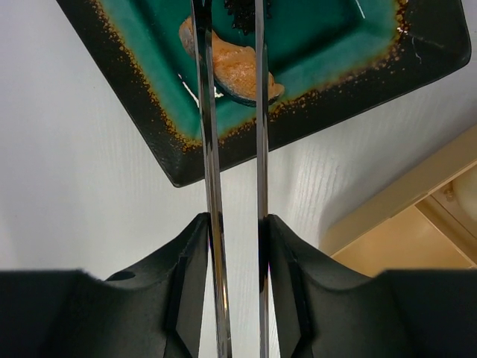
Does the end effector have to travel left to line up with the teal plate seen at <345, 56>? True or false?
false
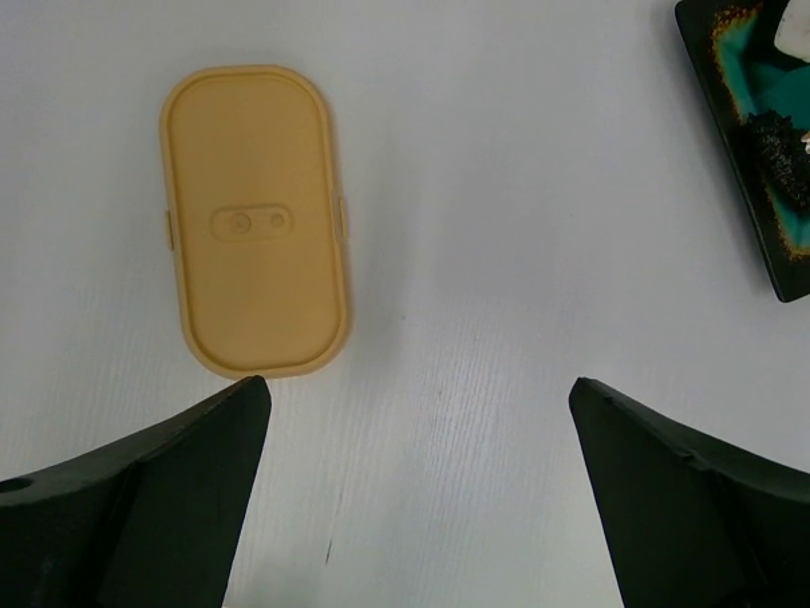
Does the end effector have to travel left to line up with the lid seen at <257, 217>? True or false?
true
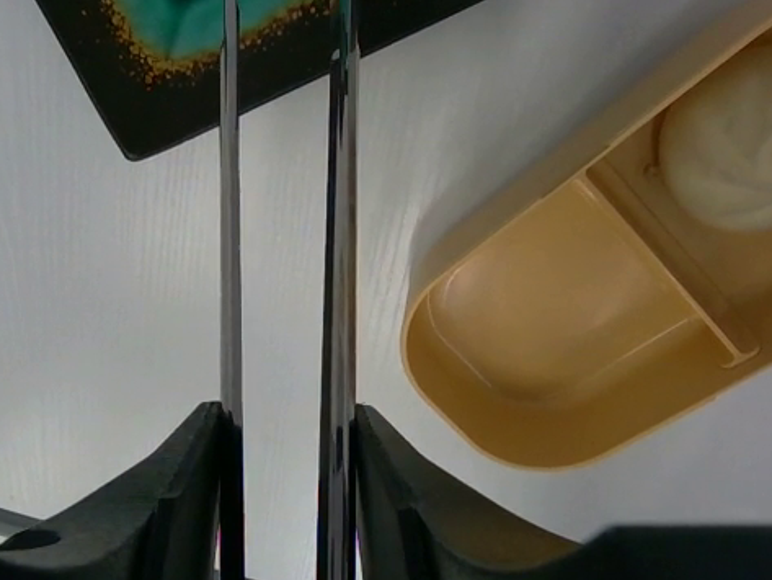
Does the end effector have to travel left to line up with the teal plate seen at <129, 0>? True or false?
true
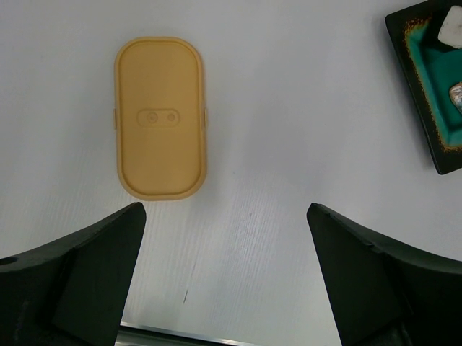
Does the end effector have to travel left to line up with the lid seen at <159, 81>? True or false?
true
